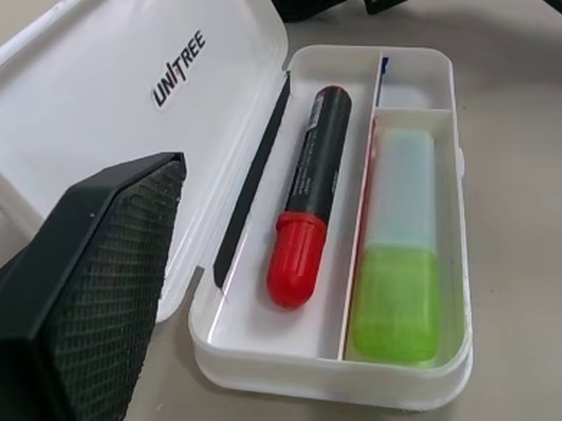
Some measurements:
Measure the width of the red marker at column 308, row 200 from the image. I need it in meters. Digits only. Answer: 0.017
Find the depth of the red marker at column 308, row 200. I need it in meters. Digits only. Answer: 0.210
